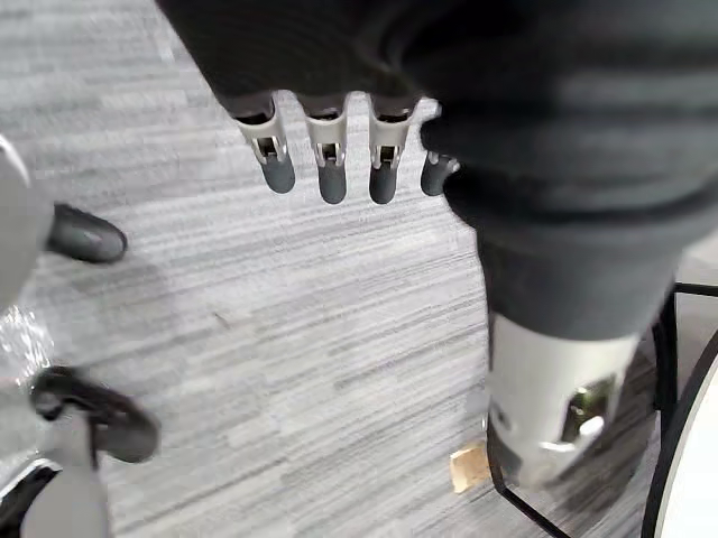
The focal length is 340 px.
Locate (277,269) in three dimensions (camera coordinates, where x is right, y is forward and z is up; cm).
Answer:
(-15.1, 56.5, 1.6)

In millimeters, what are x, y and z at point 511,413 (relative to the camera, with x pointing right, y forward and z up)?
(35, 82, -33)

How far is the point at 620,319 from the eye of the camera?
2.44 inches

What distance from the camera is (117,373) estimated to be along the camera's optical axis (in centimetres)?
49.5

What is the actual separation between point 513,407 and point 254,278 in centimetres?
52.2

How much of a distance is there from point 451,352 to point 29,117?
767mm

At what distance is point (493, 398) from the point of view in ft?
0.306

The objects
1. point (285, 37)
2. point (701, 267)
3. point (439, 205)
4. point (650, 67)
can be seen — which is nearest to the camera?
point (650, 67)

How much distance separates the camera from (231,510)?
57.2 centimetres

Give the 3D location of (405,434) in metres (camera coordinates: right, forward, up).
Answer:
(0.076, 0.692, -0.317)

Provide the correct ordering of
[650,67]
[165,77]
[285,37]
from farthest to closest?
1. [165,77]
2. [285,37]
3. [650,67]

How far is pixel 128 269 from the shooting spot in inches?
19.26

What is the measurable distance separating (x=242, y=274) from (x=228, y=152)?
188 millimetres

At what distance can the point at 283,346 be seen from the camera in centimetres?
57.9

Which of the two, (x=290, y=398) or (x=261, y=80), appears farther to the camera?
(x=290, y=398)

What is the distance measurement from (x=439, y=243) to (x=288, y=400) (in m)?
0.412

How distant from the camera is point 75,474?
31.5 cm

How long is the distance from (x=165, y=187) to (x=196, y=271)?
0.129 meters

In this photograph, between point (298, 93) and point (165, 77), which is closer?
point (298, 93)

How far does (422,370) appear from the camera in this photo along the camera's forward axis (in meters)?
0.694

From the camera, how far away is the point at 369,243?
24.63 inches

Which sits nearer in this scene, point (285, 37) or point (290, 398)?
point (285, 37)

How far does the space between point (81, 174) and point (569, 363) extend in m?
0.597
